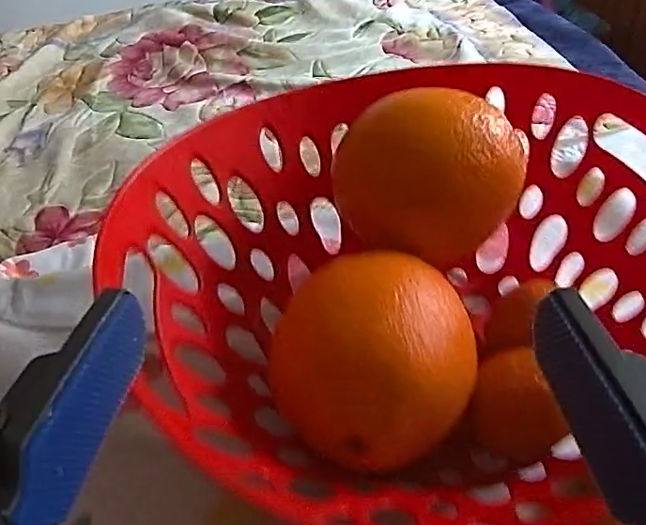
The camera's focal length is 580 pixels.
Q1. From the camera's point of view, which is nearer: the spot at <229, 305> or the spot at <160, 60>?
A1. The spot at <229, 305>

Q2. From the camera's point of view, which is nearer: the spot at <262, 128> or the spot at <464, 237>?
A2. The spot at <464, 237>

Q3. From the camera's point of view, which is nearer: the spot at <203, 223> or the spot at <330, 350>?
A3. The spot at <330, 350>

